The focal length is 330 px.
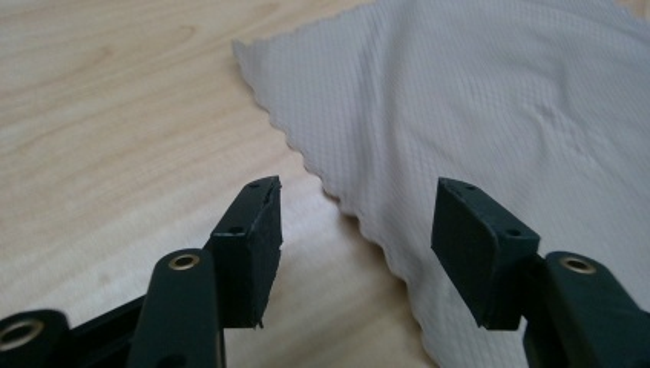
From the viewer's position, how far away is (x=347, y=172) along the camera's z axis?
137mm

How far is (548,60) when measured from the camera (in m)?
0.185

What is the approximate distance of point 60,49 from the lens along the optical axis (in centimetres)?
16.2

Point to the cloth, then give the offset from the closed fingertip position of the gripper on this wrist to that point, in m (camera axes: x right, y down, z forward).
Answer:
[497,100], offset (0.076, -0.049, 0.052)

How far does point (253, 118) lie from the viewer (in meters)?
0.149

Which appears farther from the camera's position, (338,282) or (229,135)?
(229,135)

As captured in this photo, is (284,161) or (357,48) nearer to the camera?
(284,161)

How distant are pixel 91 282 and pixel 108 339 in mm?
58

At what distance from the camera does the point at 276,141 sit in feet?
0.469

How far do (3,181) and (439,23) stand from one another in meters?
0.222

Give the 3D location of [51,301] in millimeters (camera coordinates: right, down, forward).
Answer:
(-86, 37, 104)

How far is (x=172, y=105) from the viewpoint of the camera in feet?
0.490

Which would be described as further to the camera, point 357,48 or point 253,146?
point 357,48

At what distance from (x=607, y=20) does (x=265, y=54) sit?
0.217 m

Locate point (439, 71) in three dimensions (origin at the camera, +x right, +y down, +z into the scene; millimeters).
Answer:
(60, -59, 174)

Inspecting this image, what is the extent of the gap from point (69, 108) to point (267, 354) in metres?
0.134

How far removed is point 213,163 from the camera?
0.135 meters

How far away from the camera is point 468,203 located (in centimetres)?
8.0
